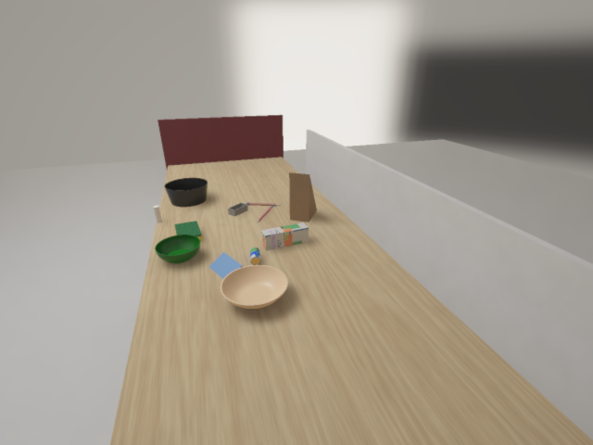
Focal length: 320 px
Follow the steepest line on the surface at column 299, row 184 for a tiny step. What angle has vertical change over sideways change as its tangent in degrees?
90°

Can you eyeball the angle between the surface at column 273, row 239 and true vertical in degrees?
1°

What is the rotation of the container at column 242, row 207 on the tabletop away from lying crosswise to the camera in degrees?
55°

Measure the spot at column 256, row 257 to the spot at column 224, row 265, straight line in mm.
81 mm

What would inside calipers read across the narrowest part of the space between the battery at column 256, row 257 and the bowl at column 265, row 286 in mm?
57 mm

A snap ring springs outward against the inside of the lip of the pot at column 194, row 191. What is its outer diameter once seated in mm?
154 mm

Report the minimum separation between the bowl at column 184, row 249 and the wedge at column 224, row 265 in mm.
52 mm

